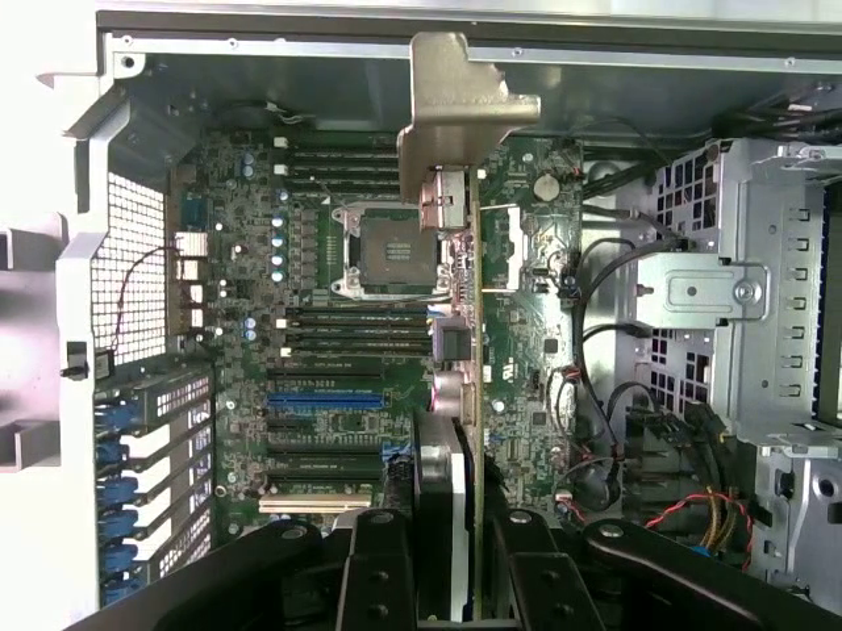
(1) To keep a napkin apart from the metal bracket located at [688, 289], which side of the photo, right or left, should it be placed on?
Solution: Left
(2) Turned upside down by a half turn, would the image show the metal bracket in its right half?
Solution: No
